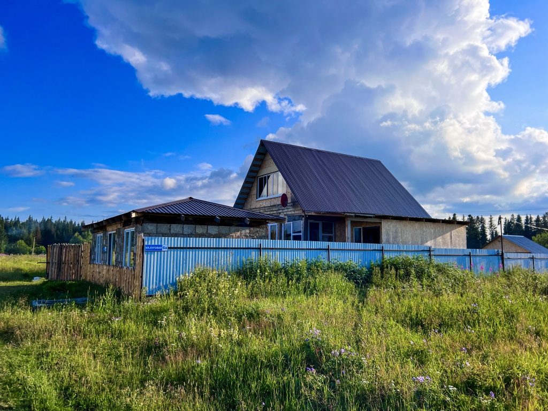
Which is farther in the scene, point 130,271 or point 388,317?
point 130,271

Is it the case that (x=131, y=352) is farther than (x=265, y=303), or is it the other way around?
(x=265, y=303)

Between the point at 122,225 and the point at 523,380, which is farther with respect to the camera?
the point at 122,225

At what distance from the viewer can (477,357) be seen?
5.18m

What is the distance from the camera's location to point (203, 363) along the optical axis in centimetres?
490

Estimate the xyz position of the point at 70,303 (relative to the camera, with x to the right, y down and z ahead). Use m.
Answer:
(-5.34, 2.56, 9.77)

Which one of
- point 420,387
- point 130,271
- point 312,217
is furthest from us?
point 312,217

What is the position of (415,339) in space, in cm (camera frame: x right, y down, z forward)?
(220, 208, 581)

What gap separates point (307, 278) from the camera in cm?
1164

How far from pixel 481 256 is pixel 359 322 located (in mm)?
14608

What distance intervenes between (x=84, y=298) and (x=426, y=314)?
9.19 metres

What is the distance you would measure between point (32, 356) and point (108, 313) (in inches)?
90.4

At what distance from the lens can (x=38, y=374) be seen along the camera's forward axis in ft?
16.0

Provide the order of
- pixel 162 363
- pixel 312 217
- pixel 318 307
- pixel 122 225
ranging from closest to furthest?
pixel 162 363, pixel 318 307, pixel 122 225, pixel 312 217

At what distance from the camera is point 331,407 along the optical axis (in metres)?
3.90

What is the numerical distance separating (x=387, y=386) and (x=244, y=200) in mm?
20782

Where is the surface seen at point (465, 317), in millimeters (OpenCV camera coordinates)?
(3738, 2180, 7277)

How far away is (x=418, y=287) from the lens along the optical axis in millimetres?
10750

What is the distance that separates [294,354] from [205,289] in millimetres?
4461

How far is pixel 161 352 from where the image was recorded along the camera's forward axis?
5660mm

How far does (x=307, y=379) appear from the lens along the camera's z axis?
4348 millimetres

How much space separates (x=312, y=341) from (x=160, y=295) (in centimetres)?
554

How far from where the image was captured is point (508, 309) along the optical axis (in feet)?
25.9
